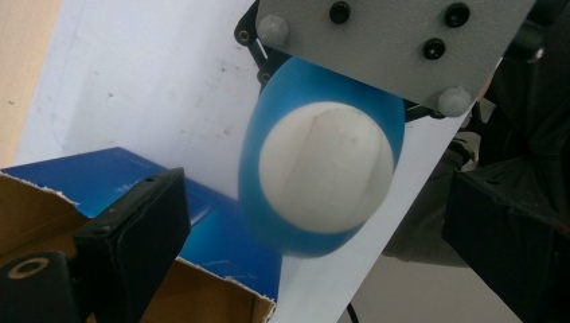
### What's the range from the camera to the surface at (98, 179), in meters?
roughly 0.281 meters

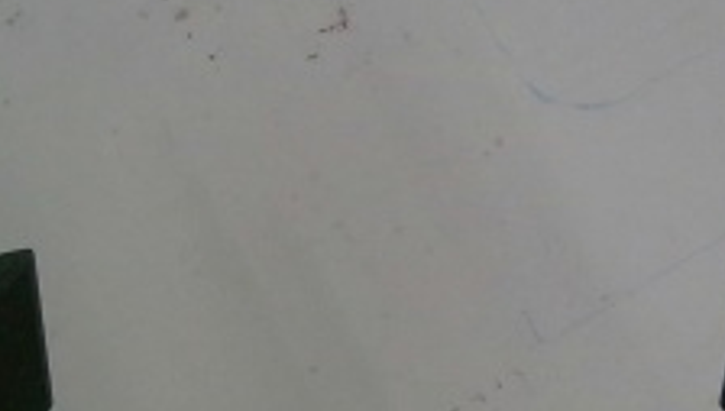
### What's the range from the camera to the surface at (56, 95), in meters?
roughly 0.277 meters

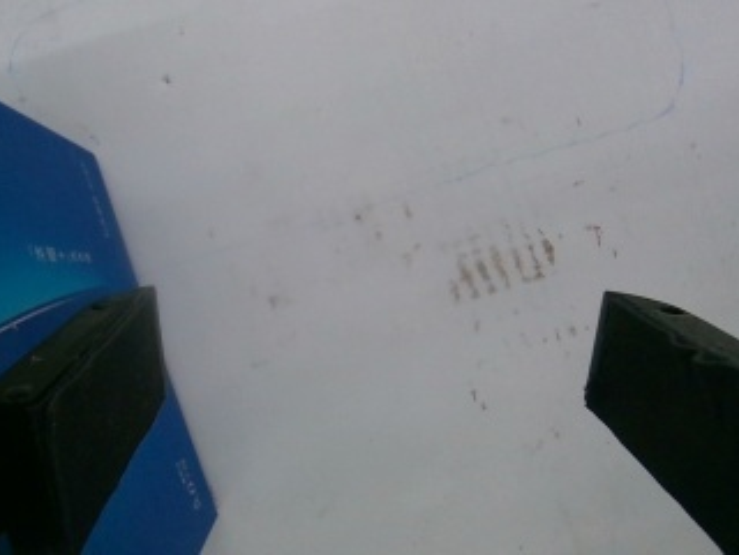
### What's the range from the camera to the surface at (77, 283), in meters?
roughly 0.227 meters

